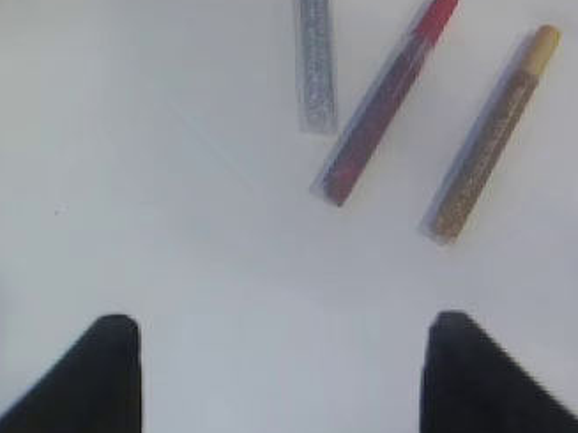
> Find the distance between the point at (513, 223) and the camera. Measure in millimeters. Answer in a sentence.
The point at (513, 223) lies at roughly 420 millimeters from the camera.
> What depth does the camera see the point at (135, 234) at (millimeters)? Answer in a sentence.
The point at (135, 234) appears at a camera distance of 393 millimeters.
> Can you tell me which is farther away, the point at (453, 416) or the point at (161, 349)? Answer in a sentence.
Of the point at (453, 416) and the point at (161, 349), the more distant from the viewpoint is the point at (161, 349).
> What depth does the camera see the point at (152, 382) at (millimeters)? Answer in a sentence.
The point at (152, 382) appears at a camera distance of 377 millimeters.
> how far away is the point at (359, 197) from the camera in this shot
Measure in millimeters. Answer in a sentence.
The camera is separated from the point at (359, 197) by 412 millimeters.
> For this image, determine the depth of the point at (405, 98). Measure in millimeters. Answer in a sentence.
The scene depth at the point at (405, 98) is 429 millimeters.
